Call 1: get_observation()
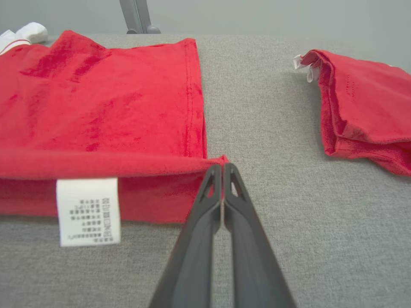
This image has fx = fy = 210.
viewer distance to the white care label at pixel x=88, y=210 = 10 cm
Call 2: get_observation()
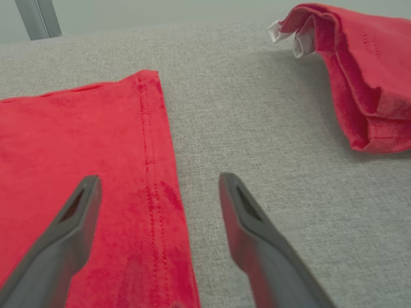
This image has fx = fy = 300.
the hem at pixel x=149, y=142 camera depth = 18 cm
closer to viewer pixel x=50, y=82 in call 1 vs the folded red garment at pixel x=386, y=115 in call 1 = the folded red garment at pixel x=386, y=115 in call 1
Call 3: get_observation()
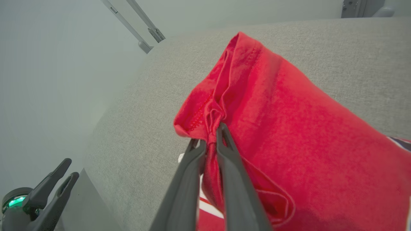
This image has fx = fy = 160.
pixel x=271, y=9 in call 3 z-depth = 57 cm
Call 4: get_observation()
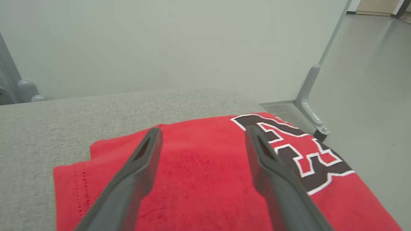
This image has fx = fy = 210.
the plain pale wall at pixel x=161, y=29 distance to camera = 56 cm
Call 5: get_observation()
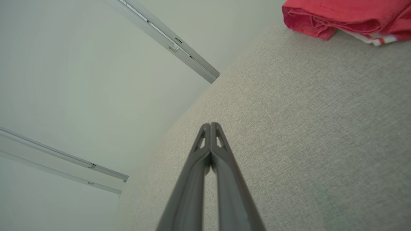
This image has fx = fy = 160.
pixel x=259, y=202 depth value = 17 cm
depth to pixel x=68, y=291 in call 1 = 14 cm
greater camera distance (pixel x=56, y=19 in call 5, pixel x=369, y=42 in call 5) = pixel x=56, y=19 in call 5
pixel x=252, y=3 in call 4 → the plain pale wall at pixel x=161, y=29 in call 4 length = 27 cm
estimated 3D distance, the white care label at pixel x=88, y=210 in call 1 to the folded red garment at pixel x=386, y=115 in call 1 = 24 cm
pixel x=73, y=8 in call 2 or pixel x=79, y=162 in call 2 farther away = pixel x=73, y=8 in call 2
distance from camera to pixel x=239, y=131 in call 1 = 21 cm
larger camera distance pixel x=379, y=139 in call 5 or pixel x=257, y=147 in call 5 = pixel x=257, y=147 in call 5
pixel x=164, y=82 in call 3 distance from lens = 39 cm
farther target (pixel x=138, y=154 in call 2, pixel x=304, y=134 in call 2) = pixel x=304, y=134 in call 2
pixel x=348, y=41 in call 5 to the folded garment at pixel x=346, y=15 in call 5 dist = 4 cm
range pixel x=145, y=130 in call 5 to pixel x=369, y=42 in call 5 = 100 cm
